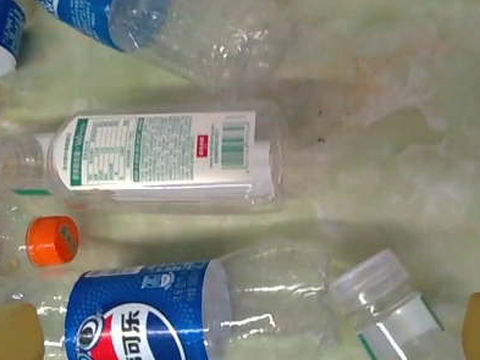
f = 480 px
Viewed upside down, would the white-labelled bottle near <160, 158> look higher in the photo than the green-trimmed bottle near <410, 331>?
no

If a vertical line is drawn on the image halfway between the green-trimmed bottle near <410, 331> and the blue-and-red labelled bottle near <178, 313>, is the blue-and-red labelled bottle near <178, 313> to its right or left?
left

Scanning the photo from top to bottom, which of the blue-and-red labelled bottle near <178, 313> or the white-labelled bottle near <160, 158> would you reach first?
the white-labelled bottle

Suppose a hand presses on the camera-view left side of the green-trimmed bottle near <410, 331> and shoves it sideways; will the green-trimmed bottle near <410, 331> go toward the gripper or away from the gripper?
away from the gripper

